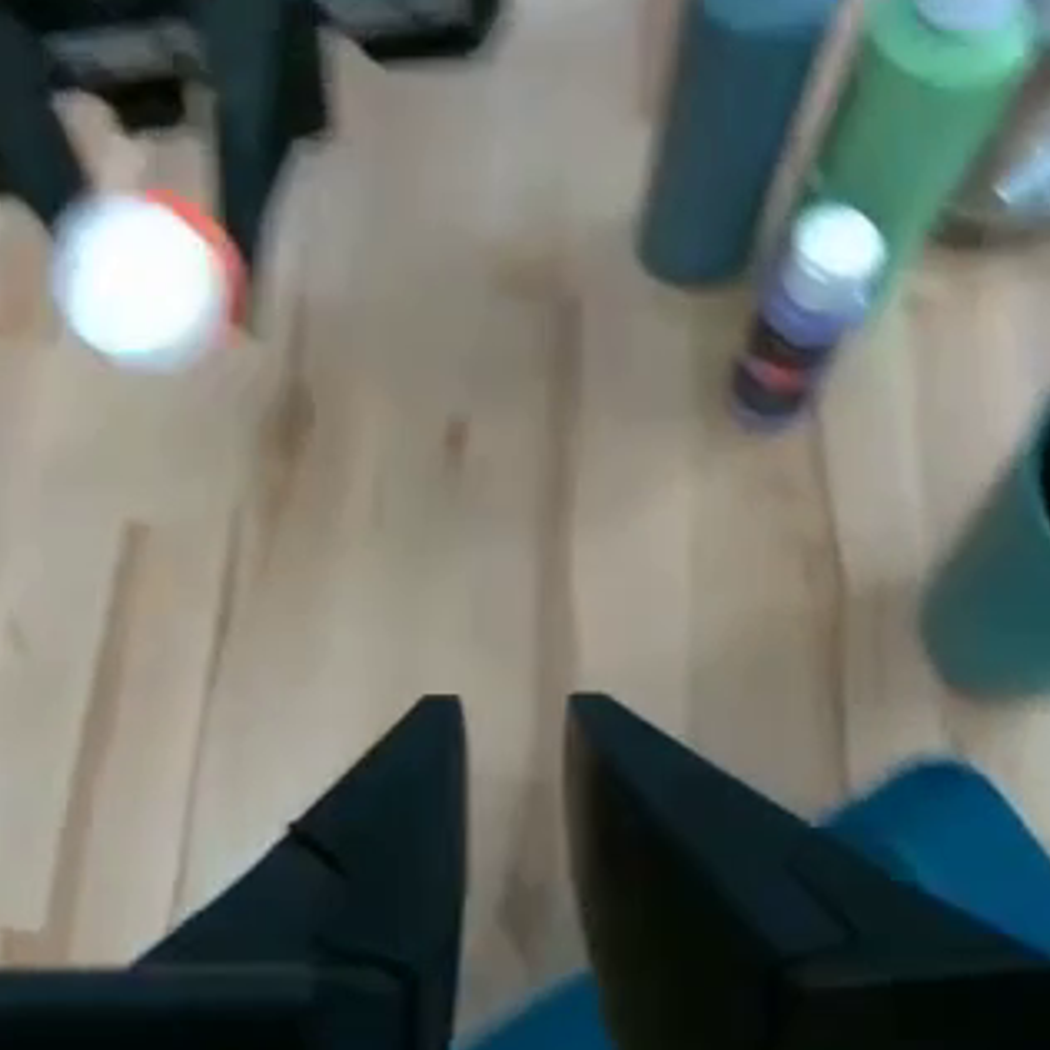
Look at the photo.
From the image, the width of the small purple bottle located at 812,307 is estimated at 1.2 inches.
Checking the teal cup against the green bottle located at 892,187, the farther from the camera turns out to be the green bottle.
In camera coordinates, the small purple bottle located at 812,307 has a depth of 13.9 inches.
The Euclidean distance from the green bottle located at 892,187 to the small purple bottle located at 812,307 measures 2.1 inches.
